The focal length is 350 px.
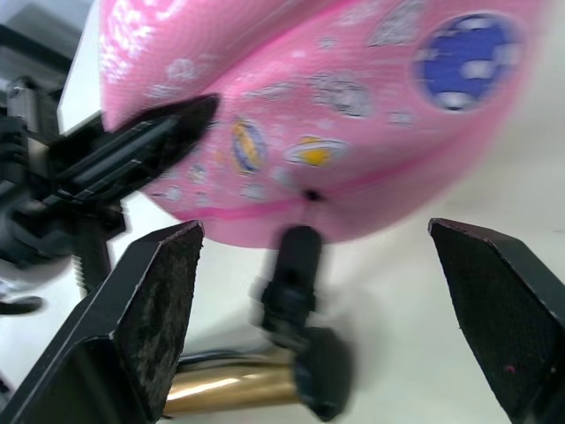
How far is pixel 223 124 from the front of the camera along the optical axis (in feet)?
0.42

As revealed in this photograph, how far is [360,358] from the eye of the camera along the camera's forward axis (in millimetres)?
188

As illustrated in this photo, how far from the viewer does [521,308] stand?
65 millimetres

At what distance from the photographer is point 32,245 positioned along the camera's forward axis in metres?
0.14

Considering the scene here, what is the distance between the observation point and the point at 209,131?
13.2 cm

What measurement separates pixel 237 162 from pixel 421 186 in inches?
2.82

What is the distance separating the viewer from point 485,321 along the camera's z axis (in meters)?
0.08

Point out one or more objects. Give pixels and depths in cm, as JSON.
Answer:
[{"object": "black fitting", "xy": [297, 266], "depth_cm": 12.7}, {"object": "ball", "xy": [311, 195], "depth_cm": 13.8}]

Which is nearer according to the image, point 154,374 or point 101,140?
point 154,374

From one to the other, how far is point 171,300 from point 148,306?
1.0 centimetres

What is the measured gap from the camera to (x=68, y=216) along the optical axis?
144mm

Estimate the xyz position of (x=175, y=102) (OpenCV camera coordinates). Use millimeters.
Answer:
(-38, -39, 125)

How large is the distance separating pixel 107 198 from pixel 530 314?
0.491ft

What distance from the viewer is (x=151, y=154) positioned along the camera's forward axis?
13.4cm

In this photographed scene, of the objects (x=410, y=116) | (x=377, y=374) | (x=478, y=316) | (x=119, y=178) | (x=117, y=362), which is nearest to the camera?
(x=117, y=362)

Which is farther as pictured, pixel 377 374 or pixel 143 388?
pixel 377 374

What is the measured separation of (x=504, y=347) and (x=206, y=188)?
0.382 feet

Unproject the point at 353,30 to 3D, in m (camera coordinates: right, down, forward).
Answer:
(0.021, -0.051, 0.098)
